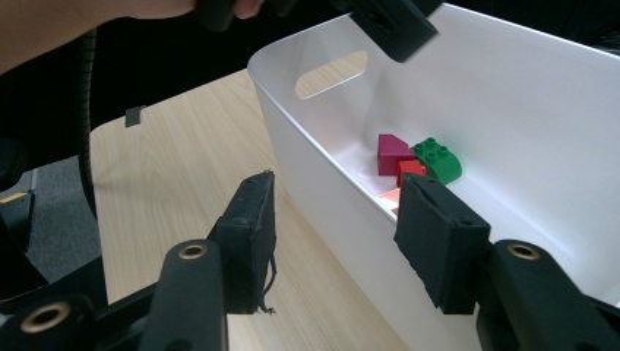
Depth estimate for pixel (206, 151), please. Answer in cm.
40.0 cm or so.
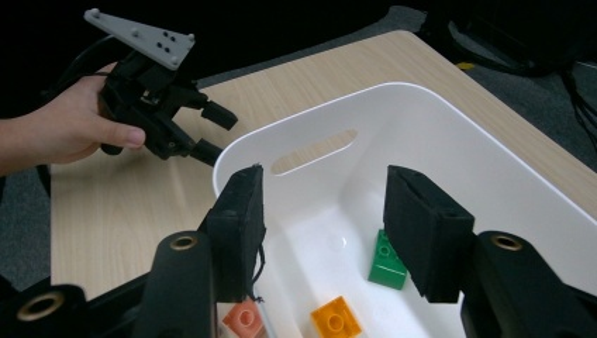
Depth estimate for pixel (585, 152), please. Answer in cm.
117.6 cm or so.
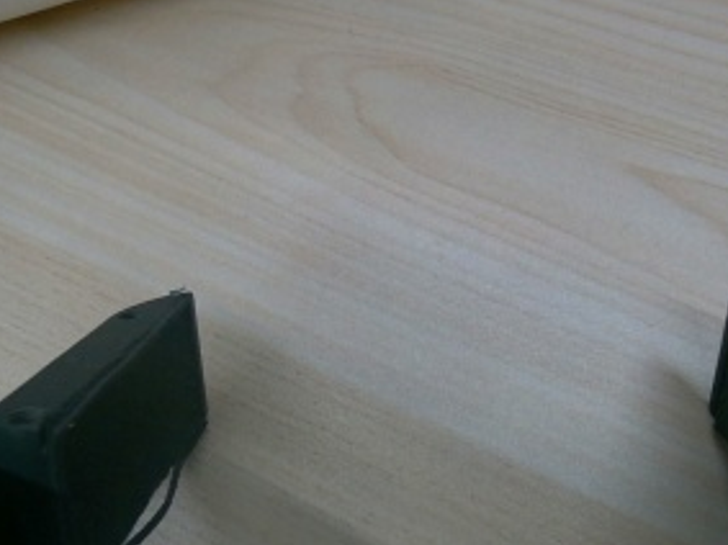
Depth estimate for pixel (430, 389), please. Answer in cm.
9.8 cm or so.
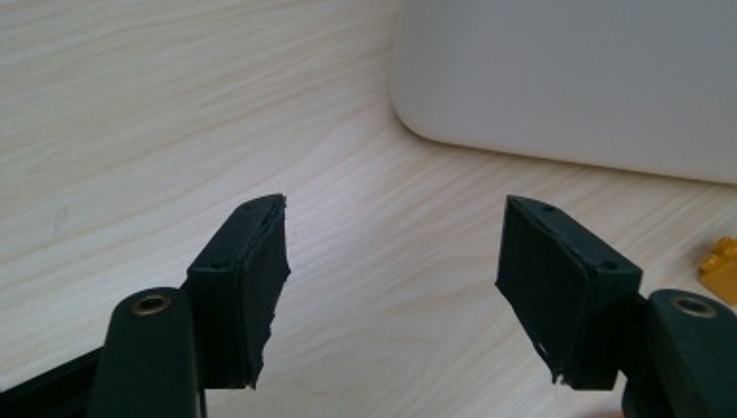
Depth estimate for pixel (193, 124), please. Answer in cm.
24.6 cm or so.
